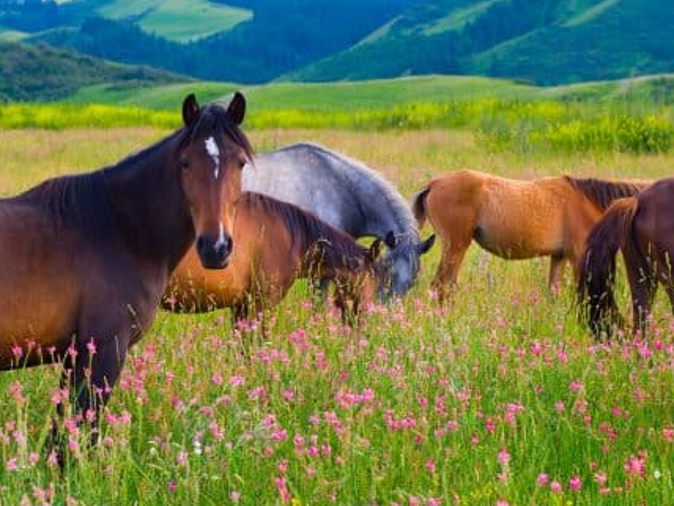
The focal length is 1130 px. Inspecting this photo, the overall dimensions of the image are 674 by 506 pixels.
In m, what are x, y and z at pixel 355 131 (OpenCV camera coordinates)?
(0.56, -3.73, 34.67)

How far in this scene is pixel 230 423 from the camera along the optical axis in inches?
218

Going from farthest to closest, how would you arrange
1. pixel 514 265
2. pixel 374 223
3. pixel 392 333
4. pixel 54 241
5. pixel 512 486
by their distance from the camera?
pixel 514 265 → pixel 374 223 → pixel 392 333 → pixel 54 241 → pixel 512 486

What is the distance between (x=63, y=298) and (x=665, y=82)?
258 ft

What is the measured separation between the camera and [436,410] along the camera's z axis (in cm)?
549

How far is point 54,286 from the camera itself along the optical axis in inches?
223

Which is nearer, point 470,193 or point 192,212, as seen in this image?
point 192,212

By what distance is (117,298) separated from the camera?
575 centimetres

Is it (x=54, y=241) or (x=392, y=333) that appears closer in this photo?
(x=54, y=241)

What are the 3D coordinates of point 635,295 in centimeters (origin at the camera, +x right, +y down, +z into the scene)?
(223, 32, 853)

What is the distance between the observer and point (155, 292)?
5929 millimetres

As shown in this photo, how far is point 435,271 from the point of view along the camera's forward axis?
12424 mm

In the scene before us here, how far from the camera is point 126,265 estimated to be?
19.1ft

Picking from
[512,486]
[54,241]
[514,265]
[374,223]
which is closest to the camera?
[512,486]

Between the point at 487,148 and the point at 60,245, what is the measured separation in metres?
20.1

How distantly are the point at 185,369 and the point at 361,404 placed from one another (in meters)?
1.76

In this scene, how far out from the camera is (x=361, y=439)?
15.6 feet

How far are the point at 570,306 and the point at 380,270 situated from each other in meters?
1.59

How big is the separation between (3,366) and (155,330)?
2.59 m

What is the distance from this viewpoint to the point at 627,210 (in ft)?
28.0

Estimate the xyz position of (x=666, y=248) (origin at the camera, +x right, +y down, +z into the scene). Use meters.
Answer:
(2.42, -0.04, 8.33)

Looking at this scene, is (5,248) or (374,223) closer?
(5,248)

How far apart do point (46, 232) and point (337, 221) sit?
4.77 meters
